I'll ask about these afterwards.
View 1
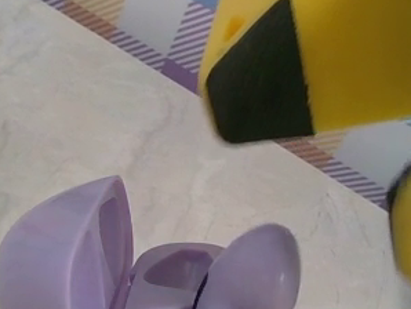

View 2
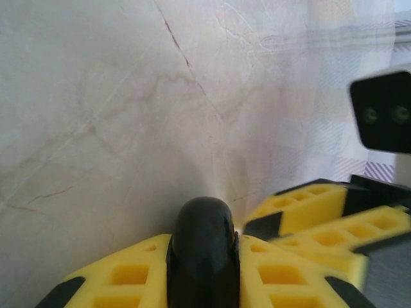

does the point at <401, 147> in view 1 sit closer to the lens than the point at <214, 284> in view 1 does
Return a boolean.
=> False
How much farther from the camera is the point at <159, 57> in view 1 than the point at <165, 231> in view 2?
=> 67.0 cm.
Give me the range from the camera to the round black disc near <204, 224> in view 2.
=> 8.1 cm.
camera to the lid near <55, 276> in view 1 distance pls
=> 6.7 cm.
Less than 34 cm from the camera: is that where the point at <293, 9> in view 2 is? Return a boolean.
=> True
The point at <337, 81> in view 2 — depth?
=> 25.1 cm.
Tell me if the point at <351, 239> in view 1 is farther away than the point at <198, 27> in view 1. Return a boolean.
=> False
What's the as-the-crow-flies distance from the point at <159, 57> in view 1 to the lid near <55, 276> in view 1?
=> 72.1 cm.
